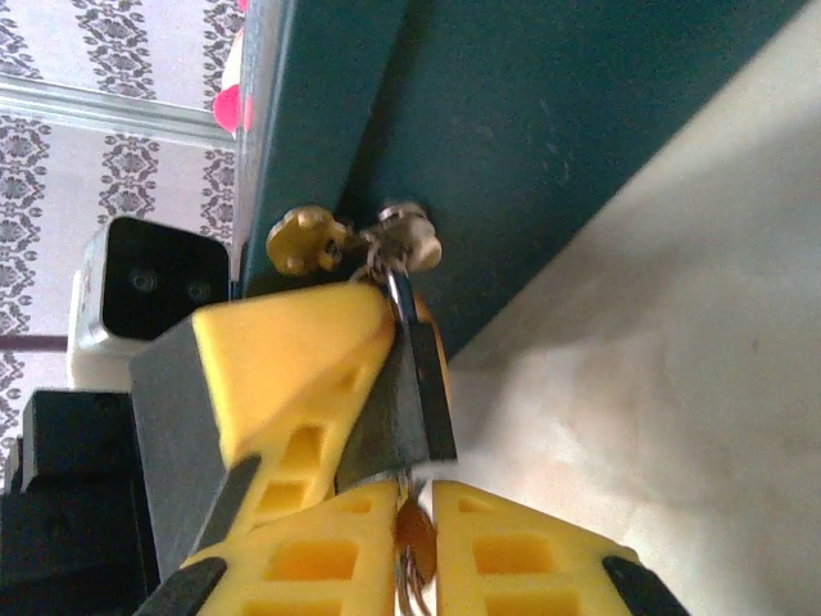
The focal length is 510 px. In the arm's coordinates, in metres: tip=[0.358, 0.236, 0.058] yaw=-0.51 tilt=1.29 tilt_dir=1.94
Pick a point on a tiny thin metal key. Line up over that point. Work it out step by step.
Tiny thin metal key: pixel (411, 531)
Where the gripper would land: (607, 491)
Offset right in the image ≈ 0.004 m
Offset up in the image ≈ -0.003 m
Image right, in the arm's axes = (cos(yaw), sin(yaw)) = (cos(-0.51), sin(-0.51)) = (0.873, -0.488)
Image up, in the arm's axes = (-sin(yaw), cos(yaw)) = (0.488, 0.873)
Move = offset right * image right + offset up * image up = 0.004 * (0.873, -0.488) + (-0.003) * (0.488, 0.873) = (0.002, -0.005) m
Target = tip + move = (0.358, 0.236) + (0.002, -0.005) = (0.360, 0.231) m
Length of the move = sqrt(0.002^2 + (-0.005)^2) = 0.005 m
Lined up before moving (within 0.02 m)? 0.005 < 0.02, so yes
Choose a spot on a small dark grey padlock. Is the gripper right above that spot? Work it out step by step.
Small dark grey padlock: pixel (413, 399)
Where the gripper would land: (607, 491)
Offset right in the image ≈ 0.008 m (as if seen from straight overhead; perspective puts the point's pixel left of the landing spot)
Offset up in the image ≈ 0.019 m
Image right, in the arm's axes = (cos(yaw), sin(yaw)) = (cos(-0.51), sin(-0.51)) = (0.873, -0.488)
Image up, in the arm's axes = (-sin(yaw), cos(yaw)) = (0.488, 0.873)
Move = offset right * image right + offset up * image up = 0.008 * (0.873, -0.488) + 0.019 * (0.488, 0.873) = (0.016, 0.013) m
Target = tip + move = (0.358, 0.236) + (0.016, 0.013) = (0.374, 0.249) m
Length of the move = sqrt(0.016^2 + 0.013^2) = 0.021 m
Lined up (within 0.02 m)? 0.021 >= 0.02, so no
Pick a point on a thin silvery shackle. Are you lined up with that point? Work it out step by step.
Thin silvery shackle: pixel (400, 289)
Where the gripper would land: (607, 491)
Offset right in the image ≈ 0.001 m
Offset up in the image ≈ 0.041 m
Image right, in the arm's axes = (cos(yaw), sin(yaw)) = (cos(-0.51), sin(-0.51)) = (0.873, -0.488)
Image up, in the arm's axes = (-sin(yaw), cos(yaw)) = (0.488, 0.873)
Move = offset right * image right + offset up * image up = 0.001 * (0.873, -0.488) + 0.041 * (0.488, 0.873) = (0.021, 0.035) m
Target = tip + move = (0.358, 0.236) + (0.021, 0.035) = (0.379, 0.271) m
Length of the move = sqrt(0.021^2 + 0.035^2) = 0.041 m
Lined up (within 0.02 m)? 0.041 >= 0.02, so no
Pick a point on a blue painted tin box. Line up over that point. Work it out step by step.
Blue painted tin box: pixel (539, 116)
Where the gripper would land: (607, 491)
Offset right in the image ≈ 0.028 m (as if seen from straight overhead; perspective puts the point's pixel left of the landing spot)
Offset up in the image ≈ 0.067 m
Image right, in the arm's axes = (cos(yaw), sin(yaw)) = (cos(-0.51), sin(-0.51)) = (0.873, -0.488)
Image up, in the arm's axes = (-sin(yaw), cos(yaw)) = (0.488, 0.873)
Move = offset right * image right + offset up * image up = 0.028 * (0.873, -0.488) + 0.067 * (0.488, 0.873) = (0.057, 0.045) m
Target = tip + move = (0.358, 0.236) + (0.057, 0.045) = (0.415, 0.281) m
Length of the move = sqrt(0.057^2 + 0.045^2) = 0.073 m
Lined up before moving (within 0.02 m)? 0.073 >= 0.02, so no
